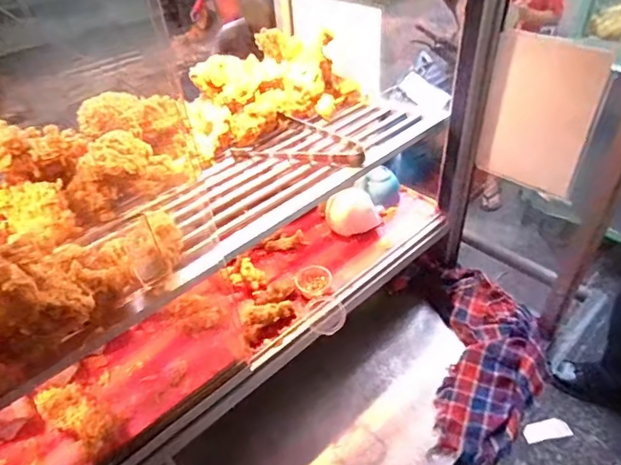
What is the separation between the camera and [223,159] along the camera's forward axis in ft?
2.213

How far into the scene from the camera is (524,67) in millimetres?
581

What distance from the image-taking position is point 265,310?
0.606 meters

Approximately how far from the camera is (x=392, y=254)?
718 mm

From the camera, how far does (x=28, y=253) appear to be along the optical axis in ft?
1.286

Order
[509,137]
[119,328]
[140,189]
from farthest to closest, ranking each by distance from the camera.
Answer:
1. [509,137]
2. [140,189]
3. [119,328]

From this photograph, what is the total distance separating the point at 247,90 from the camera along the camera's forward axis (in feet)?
2.339

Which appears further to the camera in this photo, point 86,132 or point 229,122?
point 229,122

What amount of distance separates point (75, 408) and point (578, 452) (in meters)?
1.539

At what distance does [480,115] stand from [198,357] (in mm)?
520

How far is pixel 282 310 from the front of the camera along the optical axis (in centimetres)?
61.2

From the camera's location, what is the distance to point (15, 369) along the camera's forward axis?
373 millimetres

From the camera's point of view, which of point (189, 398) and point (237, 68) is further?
point (237, 68)

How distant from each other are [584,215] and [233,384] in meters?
0.514

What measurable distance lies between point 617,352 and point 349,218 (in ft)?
4.590

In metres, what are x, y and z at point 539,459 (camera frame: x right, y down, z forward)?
(0.734, 0.729, 1.416)

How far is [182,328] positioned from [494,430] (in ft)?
1.515

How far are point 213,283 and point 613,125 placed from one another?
56.1cm

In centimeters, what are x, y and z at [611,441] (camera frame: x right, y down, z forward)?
(98.0, 68.0, 144.2)

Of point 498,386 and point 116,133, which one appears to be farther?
point 498,386

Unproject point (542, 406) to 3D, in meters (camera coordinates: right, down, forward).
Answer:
(0.790, 0.592, 1.504)

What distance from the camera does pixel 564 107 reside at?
0.591 m

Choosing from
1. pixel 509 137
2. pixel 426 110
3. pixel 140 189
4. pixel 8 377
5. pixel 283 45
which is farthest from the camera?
pixel 283 45
